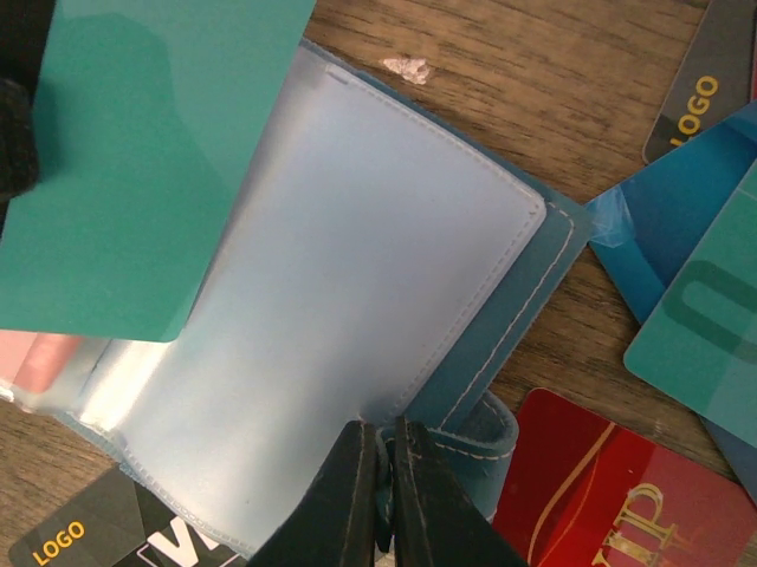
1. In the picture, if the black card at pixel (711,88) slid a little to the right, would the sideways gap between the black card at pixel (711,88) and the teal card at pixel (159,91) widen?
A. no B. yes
B. yes
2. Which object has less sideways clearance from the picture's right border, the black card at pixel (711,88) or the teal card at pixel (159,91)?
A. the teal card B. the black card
B. the black card
